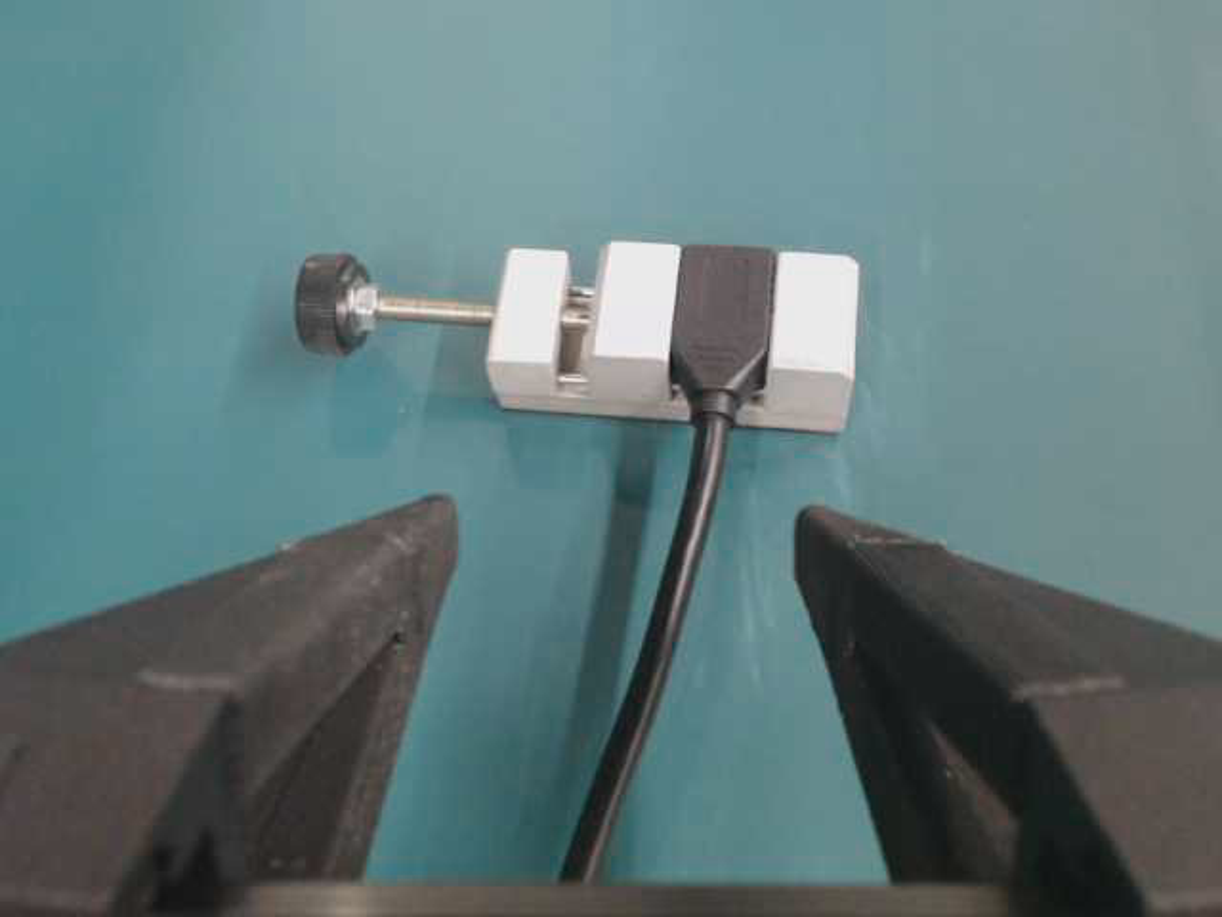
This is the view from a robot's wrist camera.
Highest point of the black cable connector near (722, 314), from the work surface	22 mm
